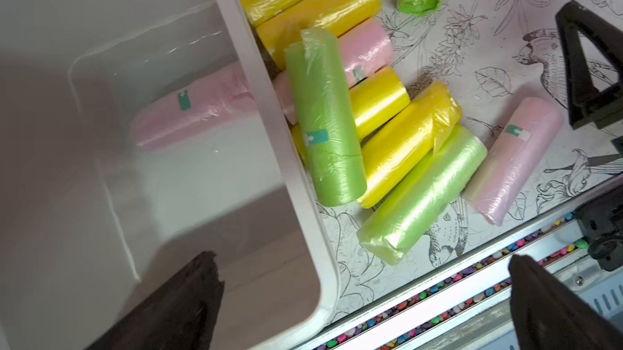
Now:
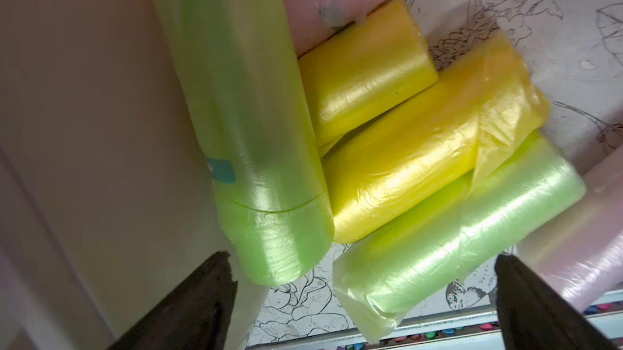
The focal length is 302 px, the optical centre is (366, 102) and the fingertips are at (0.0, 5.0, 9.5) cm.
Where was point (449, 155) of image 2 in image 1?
[421, 137]
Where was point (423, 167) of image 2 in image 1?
[410, 147]
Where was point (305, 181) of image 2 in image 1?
[358, 147]
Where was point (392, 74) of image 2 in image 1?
[390, 99]
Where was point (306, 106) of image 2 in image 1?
[352, 112]
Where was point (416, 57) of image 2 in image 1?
[400, 90]
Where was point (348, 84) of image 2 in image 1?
[368, 105]
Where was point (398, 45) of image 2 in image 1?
[390, 86]
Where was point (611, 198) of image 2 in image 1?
[499, 155]
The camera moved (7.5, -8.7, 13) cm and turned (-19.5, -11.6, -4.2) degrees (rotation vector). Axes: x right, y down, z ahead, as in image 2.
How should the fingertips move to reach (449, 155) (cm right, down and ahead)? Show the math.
Match in image 1: (421, 137)
Lens distortion: small
Corrected for the turn = (421, 137) rotated by (19.5, 11.6, 4.2) degrees = (491, 38)
Parallax in y = 38 - 155 = -117 px
Pixels from centre = 38 - 102 = -64 px
Depth = (focal length * move down - pixels from centre * move ahead) / parallax = (302 * (-8.7) - (-64) * 13) / (-117) = (-2627.4 - (-832)) / (-117) = -1795.4 / (-117) = 15.3 cm
Right of the camera ~ 4.2 cm
Down from the camera ~ 2.5 cm
Offset = (right, down, depth) - fingertips = (4.2, 2.5, 15.3) - (0.0, 5.0, 9.5) = (4.2, -2.5, 5.8) cm
Would the fingertips close on that exact spot? no
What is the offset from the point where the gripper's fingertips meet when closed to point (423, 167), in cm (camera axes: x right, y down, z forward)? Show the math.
Match in image 1: (410, 147)
Lens distortion: small
Corrected for the turn = (410, 147) rotated by (19.5, 11.6, 4.2) degrees = (476, 48)
Parallax in y = 48 - 167 = -119 px
Pixels from centre = 48 - 102 = -54 px
Depth = (focal length * move down - pixels from centre * move ahead) / parallax = (302 * (-8.7) - (-54) * 13) / (-119) = (-2627.4 - (-702)) / (-119) = -1925.4 / (-119) = 16.2 cm
Right of the camera ~ 3.1 cm
Down from the camera ~ 3.3 cm
Offset = (right, down, depth) - fingertips = (3.1, 3.3, 16.2) - (0.0, 5.0, 9.5) = (3.1, -1.7, 6.7) cm
Would the fingertips close on that exact spot? no
